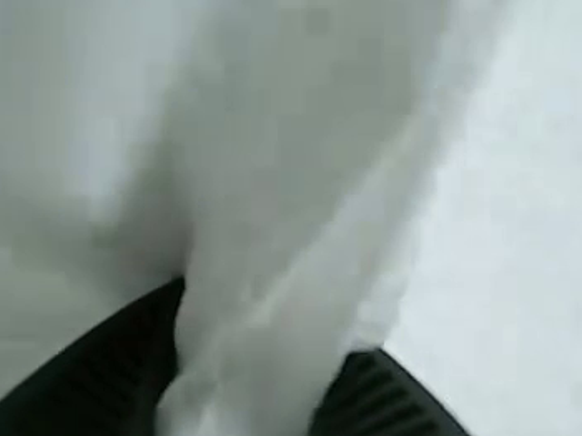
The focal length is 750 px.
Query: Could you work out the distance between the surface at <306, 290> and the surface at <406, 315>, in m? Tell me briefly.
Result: Between the surface at <306, 290> and the surface at <406, 315>, the distance is 0.036 metres.
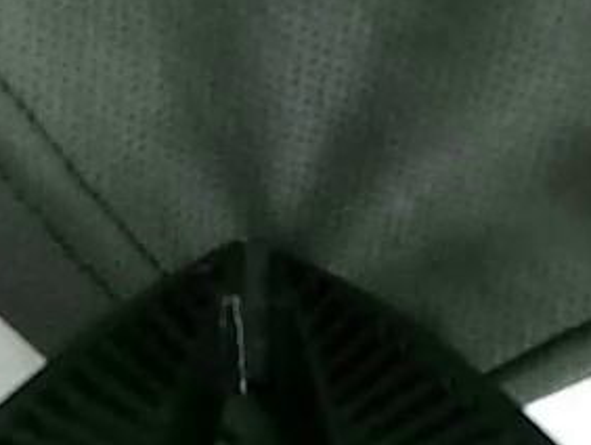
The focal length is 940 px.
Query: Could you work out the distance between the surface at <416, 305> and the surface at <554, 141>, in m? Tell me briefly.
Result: Between the surface at <416, 305> and the surface at <554, 141>, the distance is 0.028 metres.
